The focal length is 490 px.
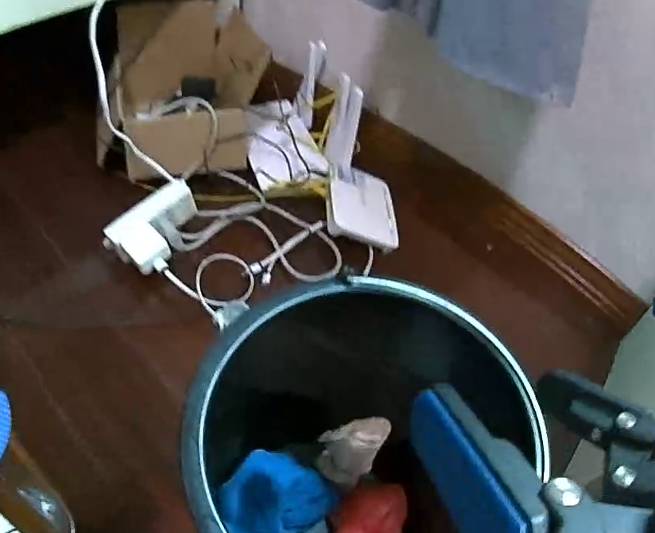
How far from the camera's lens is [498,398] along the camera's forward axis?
33.8 centimetres

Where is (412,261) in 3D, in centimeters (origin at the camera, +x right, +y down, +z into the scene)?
(12.9, -0.7, 72.8)

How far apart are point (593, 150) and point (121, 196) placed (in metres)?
0.727

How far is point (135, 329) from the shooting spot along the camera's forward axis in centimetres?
55.7

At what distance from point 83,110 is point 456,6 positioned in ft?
2.395

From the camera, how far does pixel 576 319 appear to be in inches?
28.19

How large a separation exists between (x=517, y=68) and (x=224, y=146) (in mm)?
464

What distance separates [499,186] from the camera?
30.35 inches

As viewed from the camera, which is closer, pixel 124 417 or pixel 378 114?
pixel 124 417

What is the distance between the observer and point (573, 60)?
0.449m

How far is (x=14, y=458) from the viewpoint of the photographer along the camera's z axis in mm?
334

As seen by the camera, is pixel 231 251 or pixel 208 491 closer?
pixel 208 491

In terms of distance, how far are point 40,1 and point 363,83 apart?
1.848 ft

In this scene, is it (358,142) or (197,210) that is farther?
(358,142)

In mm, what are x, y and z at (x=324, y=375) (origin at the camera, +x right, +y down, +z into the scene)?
(0, 93, 413)

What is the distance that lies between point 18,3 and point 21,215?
0.332m

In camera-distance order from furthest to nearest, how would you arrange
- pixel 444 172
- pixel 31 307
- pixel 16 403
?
1. pixel 444 172
2. pixel 31 307
3. pixel 16 403

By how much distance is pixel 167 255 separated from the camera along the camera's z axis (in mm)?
605

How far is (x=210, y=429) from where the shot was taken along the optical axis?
281 mm

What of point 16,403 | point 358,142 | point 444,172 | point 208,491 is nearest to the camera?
point 208,491

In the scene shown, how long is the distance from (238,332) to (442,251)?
51.4 centimetres

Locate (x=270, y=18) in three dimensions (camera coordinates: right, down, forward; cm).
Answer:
(-9.2, -49.0, 87.5)

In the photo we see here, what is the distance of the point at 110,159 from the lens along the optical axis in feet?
2.437
